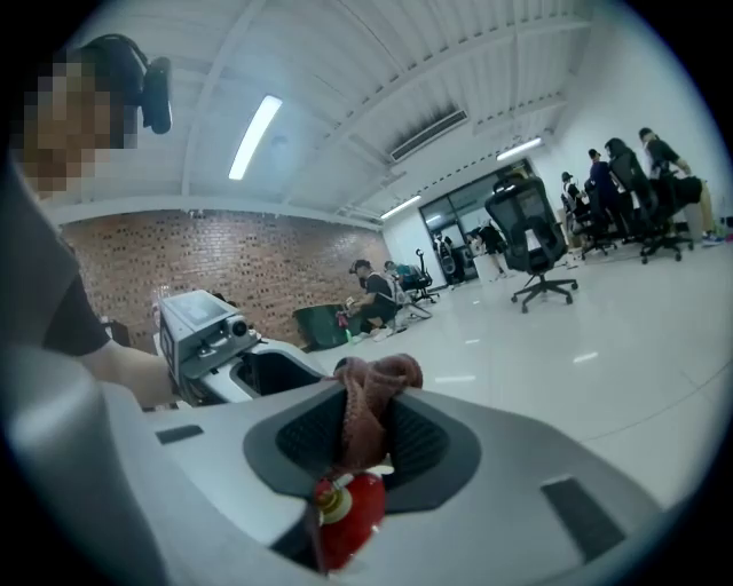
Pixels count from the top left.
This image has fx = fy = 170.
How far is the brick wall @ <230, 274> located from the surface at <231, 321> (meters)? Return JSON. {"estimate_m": 2.49}
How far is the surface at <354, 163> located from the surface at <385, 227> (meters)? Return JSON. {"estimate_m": 2.98}
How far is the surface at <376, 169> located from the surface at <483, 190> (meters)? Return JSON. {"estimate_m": 3.34}
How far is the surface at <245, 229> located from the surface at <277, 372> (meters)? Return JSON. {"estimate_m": 2.92}
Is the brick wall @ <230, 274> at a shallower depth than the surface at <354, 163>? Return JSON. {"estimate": true}
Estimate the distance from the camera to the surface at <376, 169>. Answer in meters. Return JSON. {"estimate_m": 3.08}
